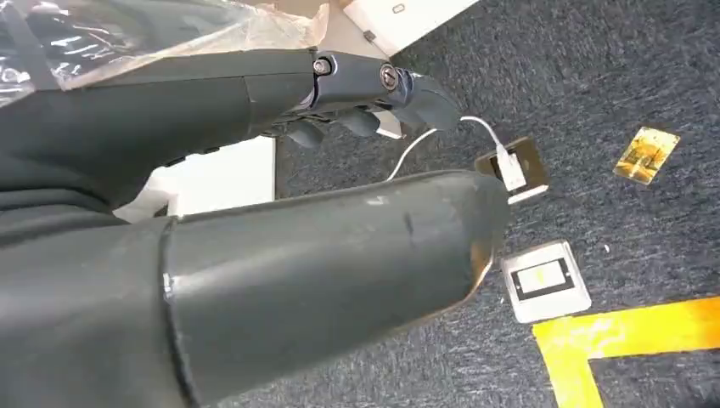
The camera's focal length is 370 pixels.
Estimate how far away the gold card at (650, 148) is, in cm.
55.5
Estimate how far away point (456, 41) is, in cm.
82.4
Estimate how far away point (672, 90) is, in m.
0.56
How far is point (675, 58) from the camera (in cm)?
56.8
